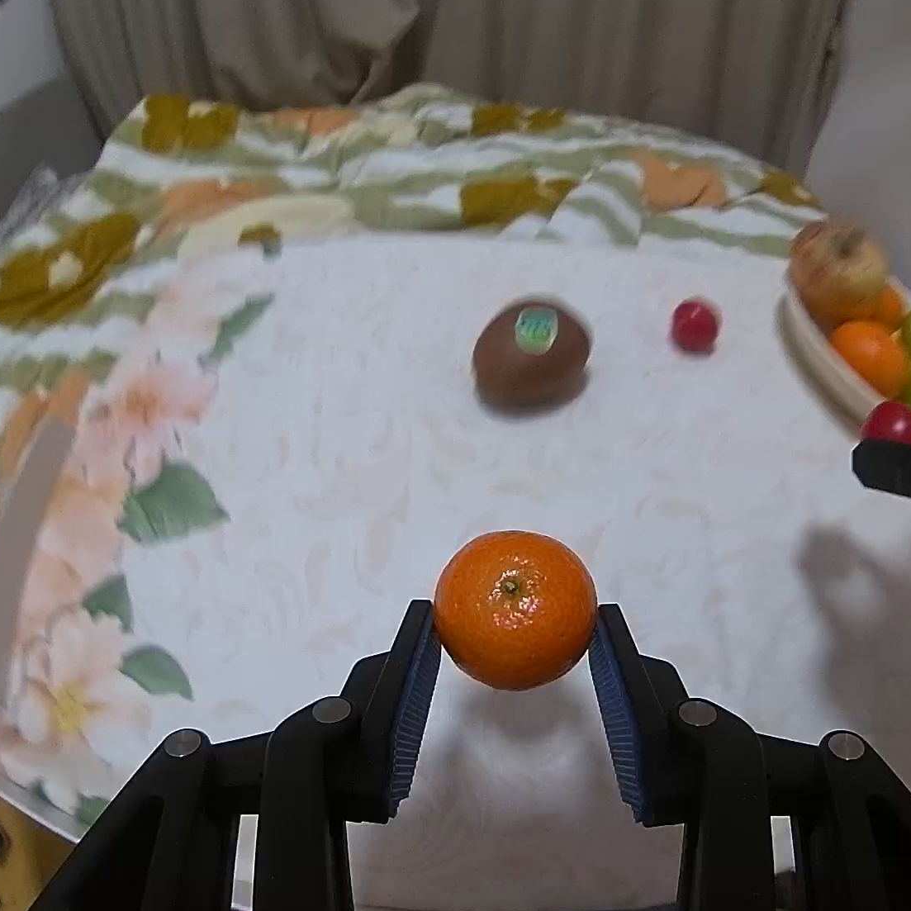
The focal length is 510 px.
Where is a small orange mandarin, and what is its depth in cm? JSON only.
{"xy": [516, 611], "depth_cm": 9.9}
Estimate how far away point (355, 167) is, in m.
0.744
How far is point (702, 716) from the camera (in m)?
0.071
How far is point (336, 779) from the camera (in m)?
0.062
